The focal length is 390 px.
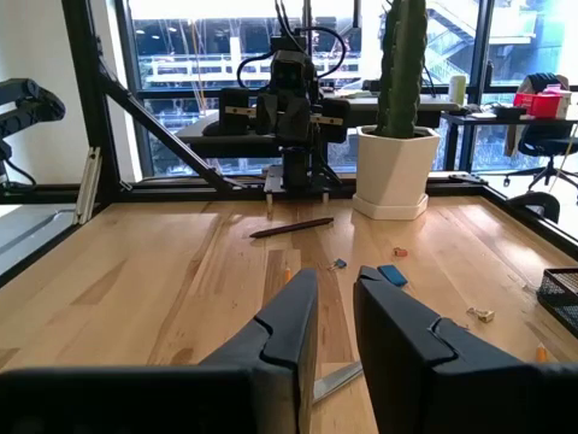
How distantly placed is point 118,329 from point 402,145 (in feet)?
1.514

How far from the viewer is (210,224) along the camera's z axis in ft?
2.158

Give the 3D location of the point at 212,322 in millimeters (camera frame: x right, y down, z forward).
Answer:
(-78, 109, 406)

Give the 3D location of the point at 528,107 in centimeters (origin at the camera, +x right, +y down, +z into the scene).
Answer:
(167.5, -76.3, 266.8)

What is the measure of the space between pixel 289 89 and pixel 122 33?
10.525 feet

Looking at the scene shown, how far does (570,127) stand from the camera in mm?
3081

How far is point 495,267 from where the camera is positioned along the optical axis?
503 mm

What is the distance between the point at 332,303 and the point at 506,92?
11.808ft

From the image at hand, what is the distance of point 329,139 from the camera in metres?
0.591

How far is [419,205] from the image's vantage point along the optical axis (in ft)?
2.191

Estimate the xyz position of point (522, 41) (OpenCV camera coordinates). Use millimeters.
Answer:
(1969, -1481, 3219)

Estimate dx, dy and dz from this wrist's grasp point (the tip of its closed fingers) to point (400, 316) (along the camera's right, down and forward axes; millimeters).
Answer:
(7, 0, -34)

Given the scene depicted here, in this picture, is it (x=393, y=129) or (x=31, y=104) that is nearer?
(x=393, y=129)

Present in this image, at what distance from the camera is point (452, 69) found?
10.821 ft

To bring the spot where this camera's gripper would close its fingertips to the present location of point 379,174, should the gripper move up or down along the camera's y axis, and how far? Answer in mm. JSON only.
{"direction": "up", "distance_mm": 89}

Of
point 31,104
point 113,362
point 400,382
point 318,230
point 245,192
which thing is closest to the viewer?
point 400,382

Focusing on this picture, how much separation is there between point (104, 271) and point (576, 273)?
56.7 cm

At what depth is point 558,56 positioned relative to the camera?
127.47 inches

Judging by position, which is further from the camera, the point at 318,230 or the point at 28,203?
the point at 28,203

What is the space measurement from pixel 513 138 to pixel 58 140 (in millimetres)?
3668

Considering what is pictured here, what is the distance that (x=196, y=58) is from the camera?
3.282 metres

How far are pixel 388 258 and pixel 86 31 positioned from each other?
24.37 inches

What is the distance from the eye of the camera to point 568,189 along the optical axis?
3349mm

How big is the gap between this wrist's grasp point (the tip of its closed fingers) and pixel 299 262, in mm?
421

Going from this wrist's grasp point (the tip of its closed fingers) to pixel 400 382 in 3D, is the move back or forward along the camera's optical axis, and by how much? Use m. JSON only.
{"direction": "back", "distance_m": 0.039}

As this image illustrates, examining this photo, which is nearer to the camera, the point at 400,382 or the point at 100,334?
the point at 400,382

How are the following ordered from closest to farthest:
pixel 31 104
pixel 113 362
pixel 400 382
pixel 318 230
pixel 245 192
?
pixel 400 382 → pixel 113 362 → pixel 318 230 → pixel 245 192 → pixel 31 104
